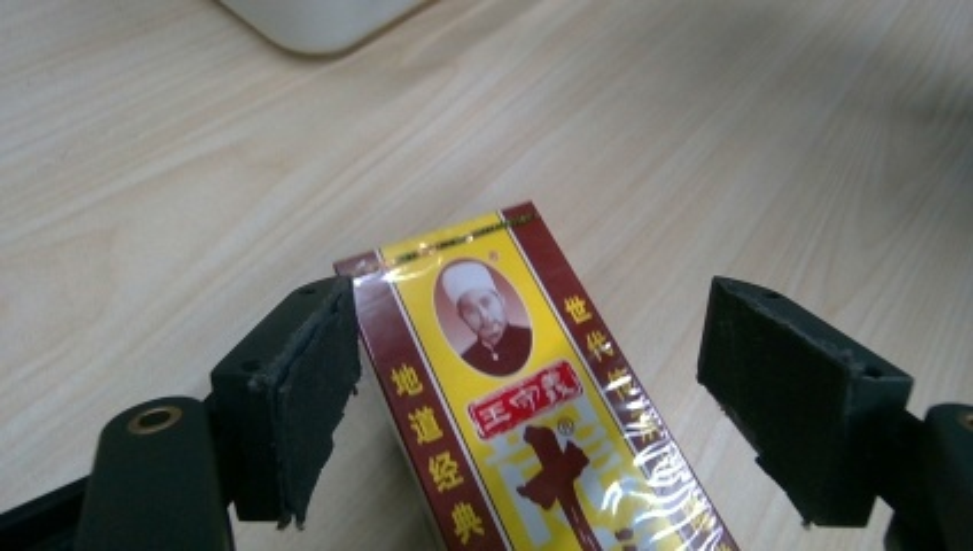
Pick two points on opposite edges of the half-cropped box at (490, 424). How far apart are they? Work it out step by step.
Real size ≈ 5.8 cm
Edge pixels: (411, 457), (632, 367)
Size in the image = sqrt((632 - 411)^2 + (457 - 367)^2) = 239 px
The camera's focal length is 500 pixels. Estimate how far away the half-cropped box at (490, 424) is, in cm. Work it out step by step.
Distance = focal length * real size / size in the image = 500 * 5.8 / 239 = 12.1 cm
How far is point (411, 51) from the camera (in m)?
0.200
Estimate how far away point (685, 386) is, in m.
0.154
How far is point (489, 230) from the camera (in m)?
0.138
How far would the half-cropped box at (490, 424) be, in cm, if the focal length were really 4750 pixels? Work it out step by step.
Distance = focal length * real size / size in the image = 4750 * 5.8 / 239 = 115.3 cm
